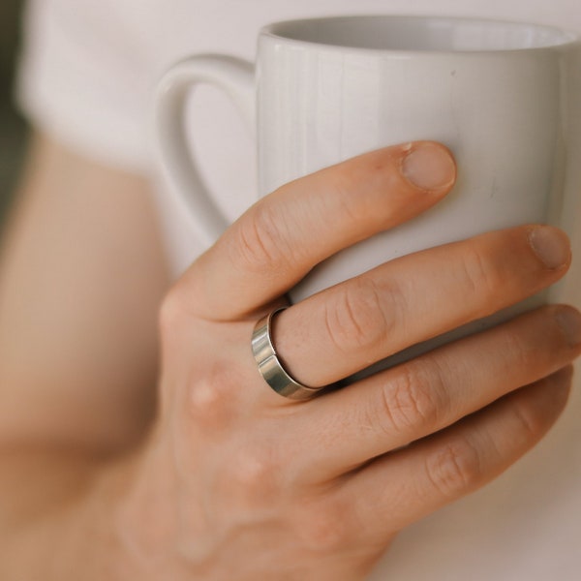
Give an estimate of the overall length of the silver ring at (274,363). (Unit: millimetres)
That's around 22 mm.

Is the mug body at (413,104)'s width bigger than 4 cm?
yes

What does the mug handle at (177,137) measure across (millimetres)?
About 29 mm across.

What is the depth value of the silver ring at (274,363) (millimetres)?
The depth is 304 mm.

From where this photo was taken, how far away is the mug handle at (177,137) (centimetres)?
Its depth is about 35.0 cm.

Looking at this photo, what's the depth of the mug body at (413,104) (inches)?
It's about 10.4 in away.

